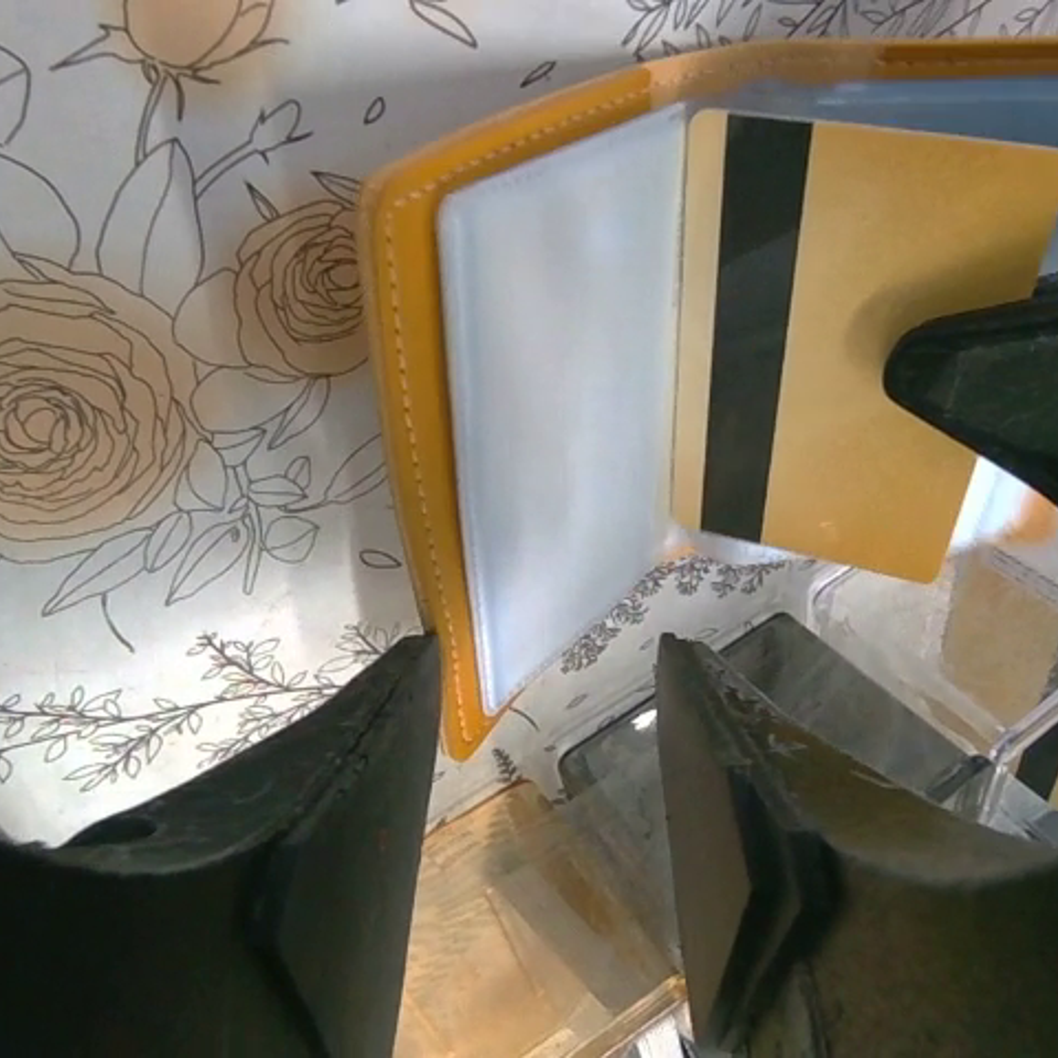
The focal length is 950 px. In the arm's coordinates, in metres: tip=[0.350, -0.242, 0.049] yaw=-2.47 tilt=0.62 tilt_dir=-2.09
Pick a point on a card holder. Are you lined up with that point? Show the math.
Card holder: pixel (525, 567)
Spot straight below the gripper: (503, 604)
Error right in the image ≈ 0.006 m
Error up in the image ≈ 0.004 m
Image right, in the arm's axes = (cos(yaw), sin(yaw)) = (cos(-2.47), sin(-2.47)) = (-0.783, -0.622)
Image up, in the arm's axes = (-sin(yaw), cos(yaw)) = (0.622, -0.783)
Move = error right * image right + error up * image up = 0.006 * (-0.783, -0.622) + 0.004 * (0.622, -0.783) = (-0.002, -0.007) m
New position = tip + move = (0.350, -0.242) + (-0.002, -0.007) = (0.348, -0.249) m
Distance to move = sqrt((-0.002)^2 + (-0.007)^2) = 0.007 m
Lined up (within 0.02 m)? 0.007 < 0.02, so yes
